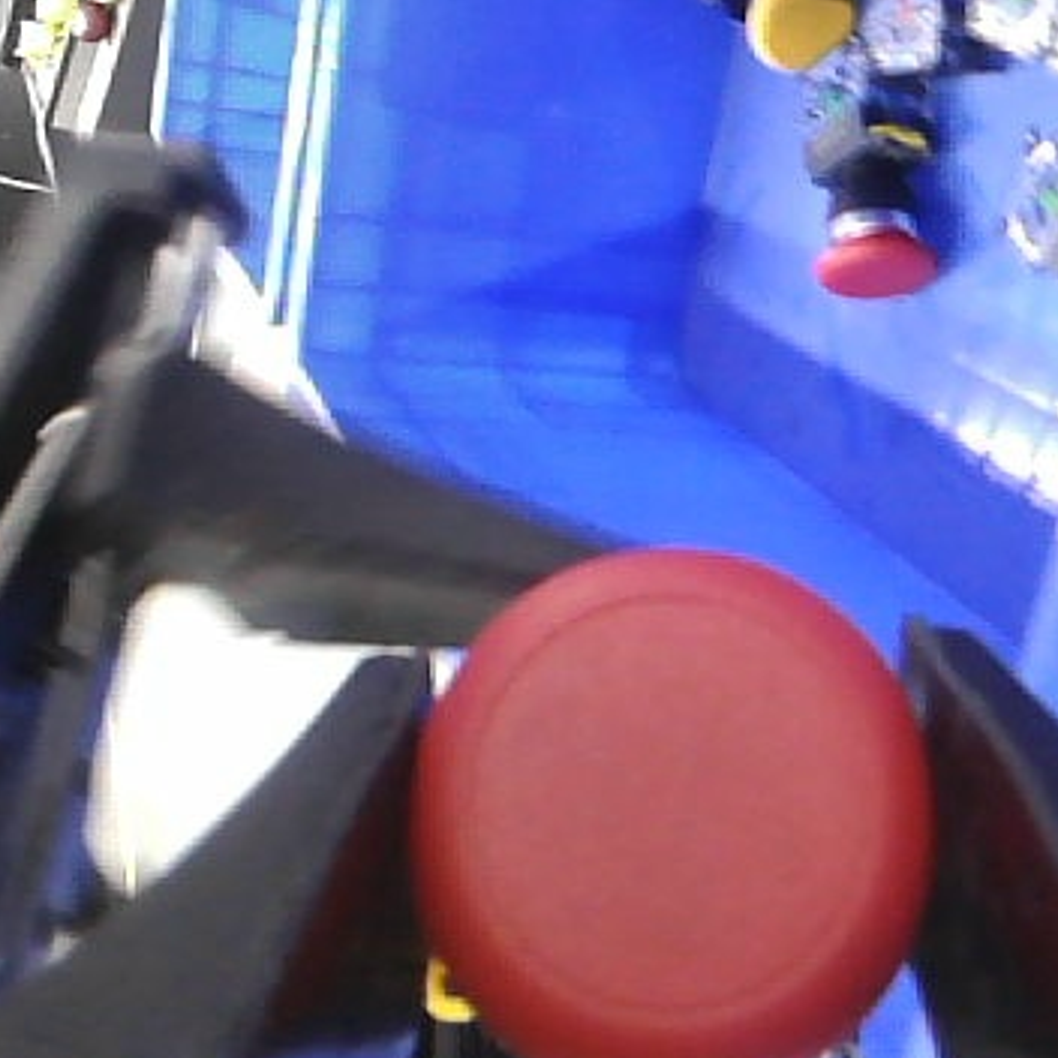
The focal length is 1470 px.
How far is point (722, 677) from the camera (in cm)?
9.9
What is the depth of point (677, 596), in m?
0.101
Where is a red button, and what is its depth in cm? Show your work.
Pixel: (671, 779)
Edge pixels: (416, 825), (930, 825)
Apparent span = 930 - 416 = 514 px
Real span: about 3.4 cm
Depth = focal length * real span / apparent span = 1470 * 3.4 / 514 = 9.7 cm
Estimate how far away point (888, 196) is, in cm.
44.7
